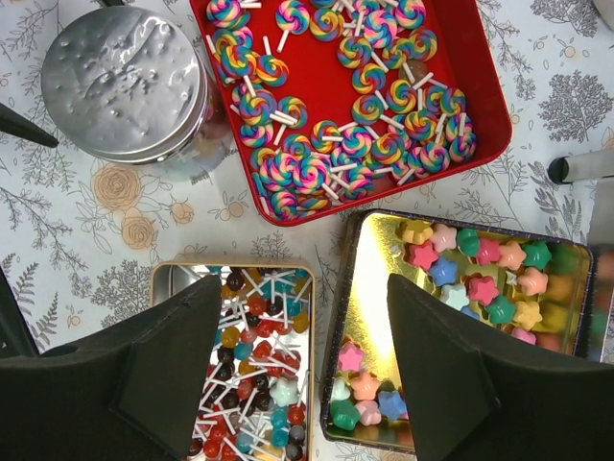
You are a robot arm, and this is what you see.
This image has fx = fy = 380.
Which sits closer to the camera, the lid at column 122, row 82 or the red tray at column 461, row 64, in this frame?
The lid

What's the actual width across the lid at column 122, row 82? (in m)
Around 0.084 metres

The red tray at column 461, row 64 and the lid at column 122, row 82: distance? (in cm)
Around 24.0 centimetres

